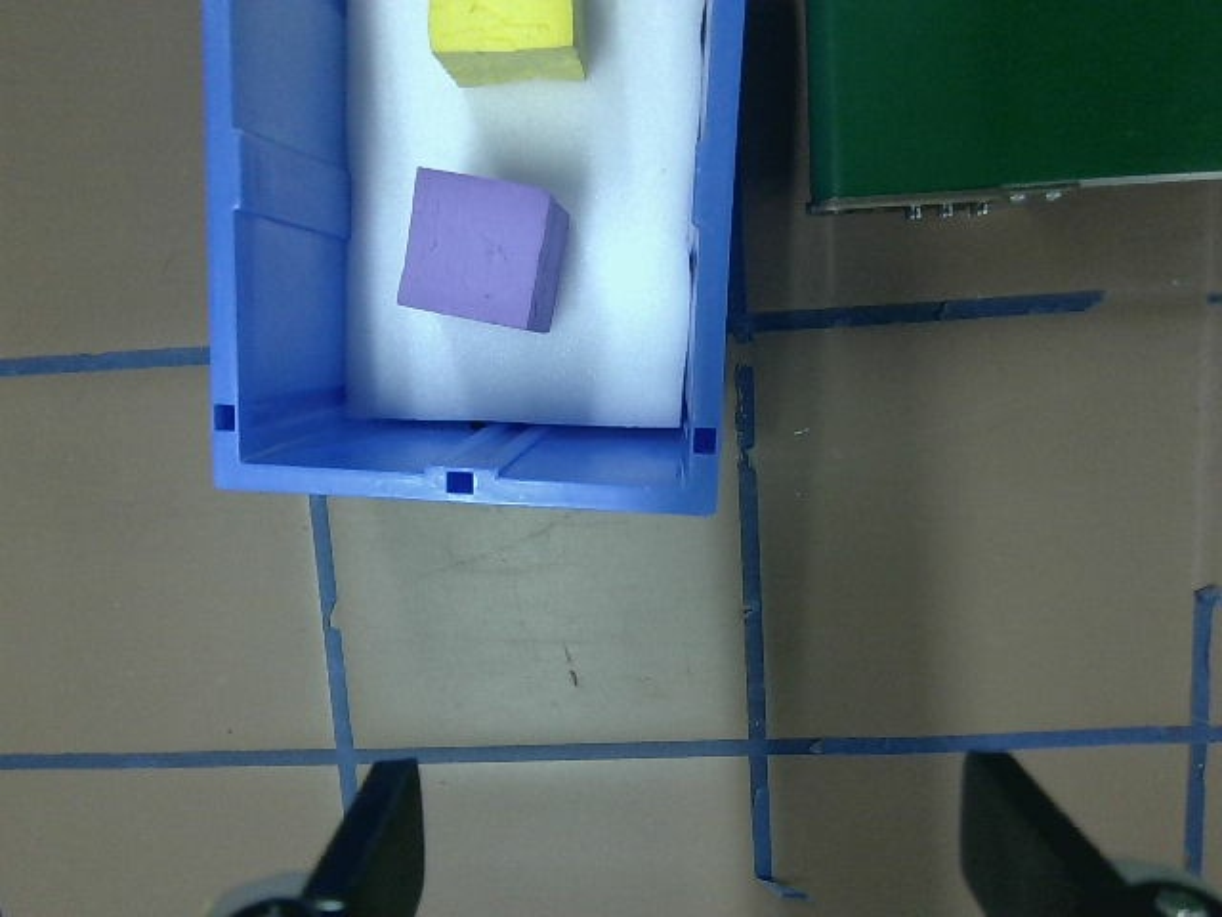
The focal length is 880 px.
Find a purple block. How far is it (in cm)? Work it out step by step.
Position in the image: (484, 247)
Edges: (473, 319), (496, 180)
Size in pixels = sqrt((496 - 473)^2 + (319 - 180)^2) = 141 px
Actual size ≈ 5.9 cm
Depth = focal length * actual size / size in pixels = 880 * 5.9 / 141 = 36.8 cm
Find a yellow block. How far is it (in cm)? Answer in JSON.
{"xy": [505, 39], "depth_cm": 36.8}
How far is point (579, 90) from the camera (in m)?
0.42
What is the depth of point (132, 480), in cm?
50.8
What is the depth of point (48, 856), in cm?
55.3
